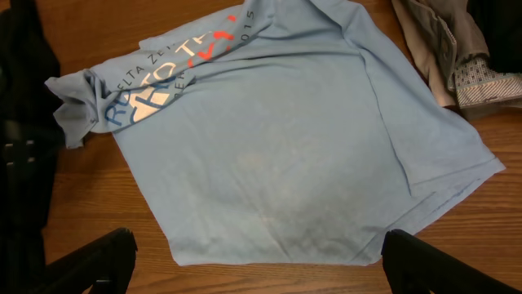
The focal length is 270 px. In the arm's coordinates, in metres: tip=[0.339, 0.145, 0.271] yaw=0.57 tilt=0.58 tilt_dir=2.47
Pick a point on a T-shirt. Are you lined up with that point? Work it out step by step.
T-shirt: pixel (298, 152)
Going straight down, the gripper lands at: (301, 194)
Offset right in the image ≈ -0.005 m
Offset up in the image ≈ 0.059 m
Image right, in the arm's axes = (cos(yaw), sin(yaw)) = (cos(0.57), sin(0.57)) = (0.842, 0.540)
Image up, in the arm's axes = (-sin(yaw), cos(yaw)) = (-0.540, 0.842)
Move = offset right × image right + offset up × image up = -0.005 × (0.842, 0.540) + 0.059 × (-0.540, 0.842) = (-0.036, 0.047) m
New position = tip + move = (0.339, 0.145) + (-0.036, 0.047) = (0.303, 0.192) m
Distance to move = √((-0.036)² + 0.047²) = 0.059 m
Lined up (within 0.02 m)? 0.059 ≥ 0.02, so no
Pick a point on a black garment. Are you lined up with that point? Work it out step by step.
Black garment: pixel (495, 13)
Going straight down, the gripper lands at: (301, 194)
Offset right in the image ≈ 0.184 m
Offset up in the image ≈ 0.174 m
Image right, in the arm's axes = (cos(yaw), sin(yaw)) = (cos(0.57), sin(0.57)) = (0.842, 0.540)
Image up, in the arm's axes = (-sin(yaw), cos(yaw)) = (-0.540, 0.842)
Move = offset right × image right + offset up × image up = 0.184 × (0.842, 0.540) + 0.174 × (-0.540, 0.842) = (0.061, 0.246) m
New position = tip + move = (0.339, 0.145) + (0.061, 0.246) = (0.400, 0.391) m
Distance to move = √(0.061² + 0.246²) = 0.253 m
Lined up (within 0.02 m)? 0.253 ≥ 0.02, so no
